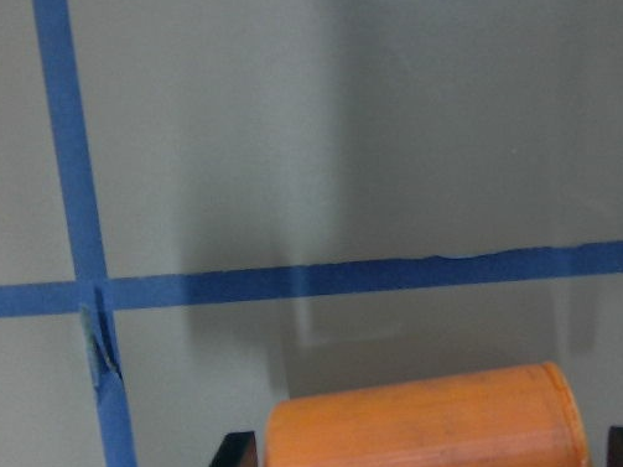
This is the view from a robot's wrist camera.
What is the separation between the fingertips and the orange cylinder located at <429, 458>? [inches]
0.6 in.
